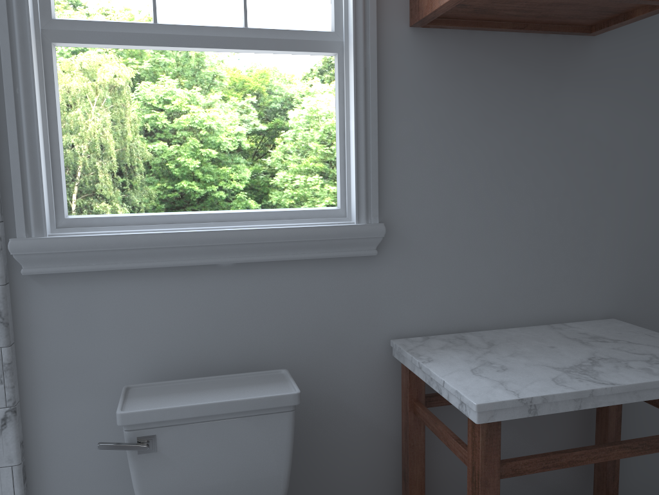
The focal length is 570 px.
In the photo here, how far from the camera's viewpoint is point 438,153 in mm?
1768

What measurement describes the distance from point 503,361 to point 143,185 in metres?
12.8

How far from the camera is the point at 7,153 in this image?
4.82 ft

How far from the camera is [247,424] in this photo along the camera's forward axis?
1436 millimetres

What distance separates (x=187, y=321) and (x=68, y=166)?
12.6 meters

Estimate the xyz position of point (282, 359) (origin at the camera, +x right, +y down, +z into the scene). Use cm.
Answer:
(-14, 34, 171)

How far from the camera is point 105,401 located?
1599mm

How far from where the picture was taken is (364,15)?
164cm

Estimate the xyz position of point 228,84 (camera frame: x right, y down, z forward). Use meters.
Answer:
(-2.44, -3.94, 13.83)

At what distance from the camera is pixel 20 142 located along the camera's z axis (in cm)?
146

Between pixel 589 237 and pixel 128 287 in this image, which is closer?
pixel 128 287

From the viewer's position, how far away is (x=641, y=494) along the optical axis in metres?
2.12

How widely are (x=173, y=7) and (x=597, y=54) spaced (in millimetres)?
13677

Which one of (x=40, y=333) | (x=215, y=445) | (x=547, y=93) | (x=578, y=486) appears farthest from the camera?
(x=578, y=486)

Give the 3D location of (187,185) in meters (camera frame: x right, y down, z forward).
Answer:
(-3.37, -1.46, 13.57)

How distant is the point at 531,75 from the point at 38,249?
5.04 ft

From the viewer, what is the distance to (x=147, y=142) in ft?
43.9

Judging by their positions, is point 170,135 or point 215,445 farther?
point 170,135

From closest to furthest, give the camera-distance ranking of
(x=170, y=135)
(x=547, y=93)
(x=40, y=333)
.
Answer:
(x=40, y=333)
(x=547, y=93)
(x=170, y=135)

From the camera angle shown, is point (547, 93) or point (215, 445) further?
point (547, 93)

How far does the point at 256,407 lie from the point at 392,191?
2.47 ft

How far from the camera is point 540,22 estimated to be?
176 cm

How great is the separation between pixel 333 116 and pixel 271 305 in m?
12.8
